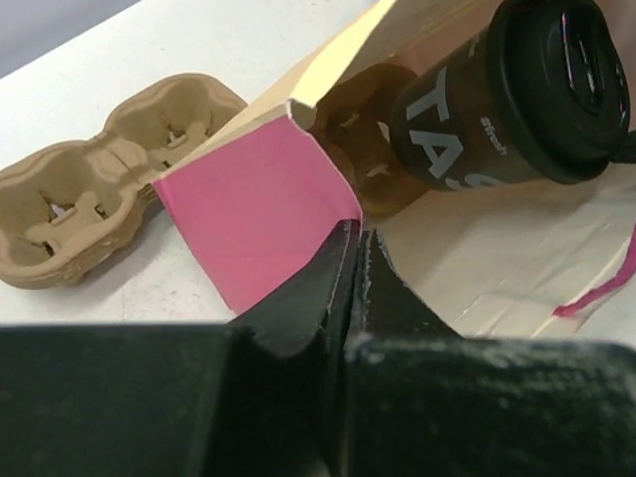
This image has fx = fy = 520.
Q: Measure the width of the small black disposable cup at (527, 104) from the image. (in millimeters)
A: 79 mm
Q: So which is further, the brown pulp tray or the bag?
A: the brown pulp tray
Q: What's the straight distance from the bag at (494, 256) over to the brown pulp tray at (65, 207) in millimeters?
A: 341 mm
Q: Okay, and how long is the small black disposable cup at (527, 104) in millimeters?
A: 112 mm
